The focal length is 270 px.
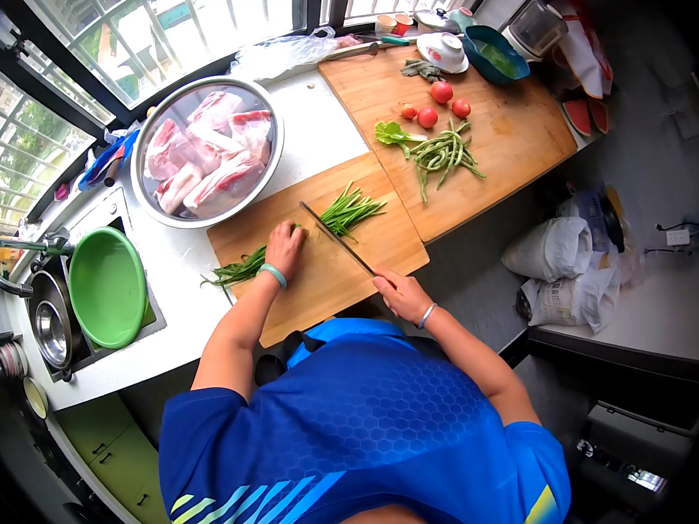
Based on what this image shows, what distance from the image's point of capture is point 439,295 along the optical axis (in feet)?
5.69

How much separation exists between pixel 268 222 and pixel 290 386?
0.42 m

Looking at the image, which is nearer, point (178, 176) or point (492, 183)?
point (178, 176)

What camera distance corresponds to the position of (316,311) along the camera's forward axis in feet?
1.91

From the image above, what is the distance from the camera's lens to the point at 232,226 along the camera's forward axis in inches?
22.46

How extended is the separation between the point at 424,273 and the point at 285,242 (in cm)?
147.5

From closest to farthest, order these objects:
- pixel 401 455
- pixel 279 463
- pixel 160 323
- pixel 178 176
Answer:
1. pixel 279 463
2. pixel 401 455
3. pixel 178 176
4. pixel 160 323

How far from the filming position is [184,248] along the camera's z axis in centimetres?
56.5

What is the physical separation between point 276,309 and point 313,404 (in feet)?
1.28

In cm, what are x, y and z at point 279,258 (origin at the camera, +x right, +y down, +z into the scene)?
(-13.5, -0.7, 51.4)

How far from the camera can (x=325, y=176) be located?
59.1 cm

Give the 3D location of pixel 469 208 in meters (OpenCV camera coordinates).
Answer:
(0.320, -0.138, 0.654)

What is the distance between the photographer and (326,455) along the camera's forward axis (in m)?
0.16

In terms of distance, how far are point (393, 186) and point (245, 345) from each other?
0.47 m

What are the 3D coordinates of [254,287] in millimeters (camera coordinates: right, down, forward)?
(-172, 48, 464)

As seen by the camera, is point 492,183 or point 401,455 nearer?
point 401,455

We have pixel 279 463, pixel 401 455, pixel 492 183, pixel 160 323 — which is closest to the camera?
pixel 279 463

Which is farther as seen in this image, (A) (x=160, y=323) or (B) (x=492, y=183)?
(B) (x=492, y=183)

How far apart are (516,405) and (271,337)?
49.6 cm

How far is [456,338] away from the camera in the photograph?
387 mm

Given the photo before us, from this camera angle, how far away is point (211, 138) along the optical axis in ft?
1.57

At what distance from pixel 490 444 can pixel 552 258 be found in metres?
1.41

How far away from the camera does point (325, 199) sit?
59.1 cm
